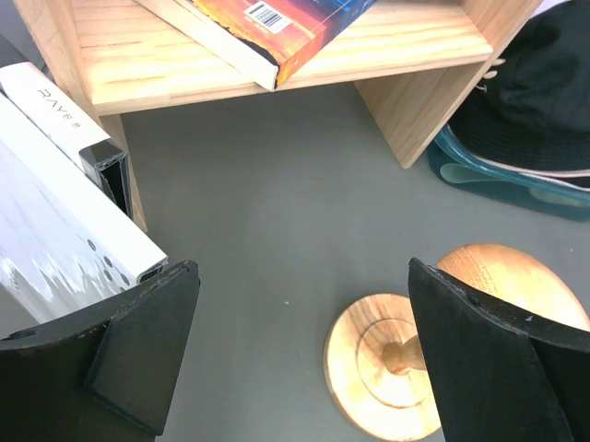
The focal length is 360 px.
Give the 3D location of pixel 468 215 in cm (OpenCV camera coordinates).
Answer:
(25.1, -0.8, 53.3)

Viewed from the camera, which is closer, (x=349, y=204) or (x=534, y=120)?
(x=534, y=120)

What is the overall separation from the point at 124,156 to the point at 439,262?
0.696ft

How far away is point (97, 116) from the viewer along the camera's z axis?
0.827ft

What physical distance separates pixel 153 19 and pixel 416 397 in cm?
43.2

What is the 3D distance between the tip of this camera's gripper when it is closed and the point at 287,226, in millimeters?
320

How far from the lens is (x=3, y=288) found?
14.75 inches

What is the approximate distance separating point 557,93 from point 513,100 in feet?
0.131

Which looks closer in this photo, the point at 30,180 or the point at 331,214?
the point at 30,180

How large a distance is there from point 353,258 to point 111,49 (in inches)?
13.38

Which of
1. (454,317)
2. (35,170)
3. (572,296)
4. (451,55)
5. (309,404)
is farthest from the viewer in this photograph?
(309,404)

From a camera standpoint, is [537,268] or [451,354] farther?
[537,268]

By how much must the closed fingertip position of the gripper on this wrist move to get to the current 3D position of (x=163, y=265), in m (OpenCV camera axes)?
(-0.078, 0.006, 0.054)

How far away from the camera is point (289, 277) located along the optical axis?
0.438 meters

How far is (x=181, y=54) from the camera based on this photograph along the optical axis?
0.276 metres

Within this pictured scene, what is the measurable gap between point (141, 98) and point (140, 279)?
0.447ft

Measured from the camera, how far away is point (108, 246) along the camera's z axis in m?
0.197

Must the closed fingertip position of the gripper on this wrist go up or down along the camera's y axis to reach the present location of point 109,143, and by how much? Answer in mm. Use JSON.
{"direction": "up", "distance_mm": 65}

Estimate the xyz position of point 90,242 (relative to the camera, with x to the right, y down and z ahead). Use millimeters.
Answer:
(-120, 12, 205)

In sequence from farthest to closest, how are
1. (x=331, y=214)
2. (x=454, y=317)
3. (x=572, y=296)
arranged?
(x=331, y=214) > (x=572, y=296) > (x=454, y=317)

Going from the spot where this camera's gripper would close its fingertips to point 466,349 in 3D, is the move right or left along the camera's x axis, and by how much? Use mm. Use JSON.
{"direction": "right", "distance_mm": 43}

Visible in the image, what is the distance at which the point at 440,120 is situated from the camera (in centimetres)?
45.4

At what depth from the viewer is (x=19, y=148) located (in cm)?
21.1

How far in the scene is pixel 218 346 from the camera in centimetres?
38.9

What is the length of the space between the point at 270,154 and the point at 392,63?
0.234 metres

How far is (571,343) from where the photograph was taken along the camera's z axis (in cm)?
6.5

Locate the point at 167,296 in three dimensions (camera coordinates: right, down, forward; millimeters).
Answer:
(-43, 24, 116)
